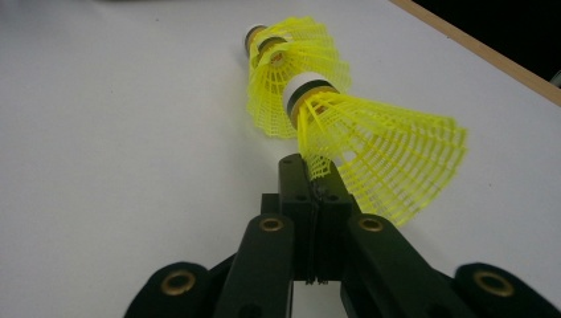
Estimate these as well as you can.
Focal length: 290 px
When pixel (101,131) and pixel (535,167) are compared by camera distance, the farther is pixel (535,167).
Along the camera's viewing axis, pixel (102,15) is 248 millimeters out.
The camera sees pixel (479,90) at a depth of 274 millimeters.
From the look of it, pixel (217,111) is 198 millimeters from the camera.
Between pixel (543,113) and pixel (143,96), the one lying at greater depth is pixel (543,113).
